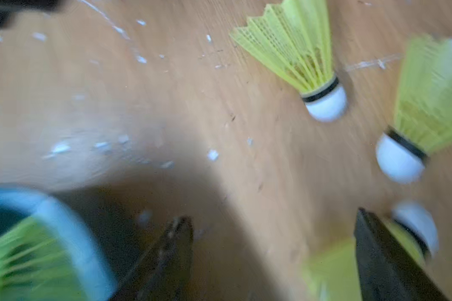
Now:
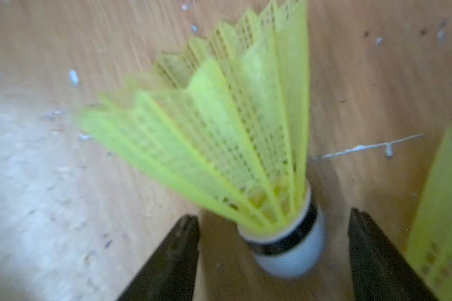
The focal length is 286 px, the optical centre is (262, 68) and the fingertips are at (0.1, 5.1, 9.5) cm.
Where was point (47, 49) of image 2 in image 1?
[195, 26]
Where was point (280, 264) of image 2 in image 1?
[318, 109]
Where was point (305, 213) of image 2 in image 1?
[332, 81]
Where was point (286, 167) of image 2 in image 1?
[321, 48]
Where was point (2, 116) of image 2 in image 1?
[178, 59]
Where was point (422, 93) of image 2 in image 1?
[398, 31]
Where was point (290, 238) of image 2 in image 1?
[323, 92]
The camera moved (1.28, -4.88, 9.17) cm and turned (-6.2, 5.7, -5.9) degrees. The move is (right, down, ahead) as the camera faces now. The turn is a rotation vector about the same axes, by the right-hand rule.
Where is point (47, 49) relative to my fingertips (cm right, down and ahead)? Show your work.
In image 1: (195, 26)
Lens distortion: small
With the camera's turn undone = (195, 26) rotated by (6.2, -5.7, 5.9) degrees = (169, -17)
Disparity in x = 169 - 47 = 122 px
Pixels from centre = 169 - 262 = -93 px
Depth = (focal length * move right - pixels from centre * move ahead) / disparity = (286 * 1.28 - (-93) * 9.17) / 122 = (366.08 - (-852.81)) / 122 = 1218.89 / 122 = 10.0 cm
Right of the camera = (x - centre x) * depth / focal length = (47 - 262) * 10.0 / 286 = -7.5 cm
Down from the camera = (y - centre y) * depth / focal length = (49 - 68) * 10.0 / 286 = -0.7 cm
From the fingertips = (right, down, depth) - fingertips = (-7.5, -0.7, 10.0) - (0.1, 5.1, 9.5) = (-7.6, -5.8, 0.5) cm
Would the fingertips close on that exact spot? no
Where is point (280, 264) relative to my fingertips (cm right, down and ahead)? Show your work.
In image 1: (318, 109)
Lens distortion: small
With the camera's turn undone = (318, 109) rotated by (6.2, -5.7, 5.9) degrees = (286, 81)
Disparity in y = 81 - 264 = -183 px
Pixels from centre = 81 - 68 = 13 px
Depth = (focal length * move down - pixels from centre * move ahead) / disparity = (286 * (-4.88) - 13 * 9.17) / (-183) = (-1395.68 - 119.21) / (-183) = -1514.89 / (-183) = 8.3 cm
Right of the camera: about 0.5 cm
Down from the camera: about 5.3 cm
From the fingertips = (right, down, depth) - fingertips = (0.5, 5.3, 8.3) - (0.1, 5.1, 9.5) = (0.4, 0.2, -1.2) cm
Would the fingertips close on that exact spot? yes
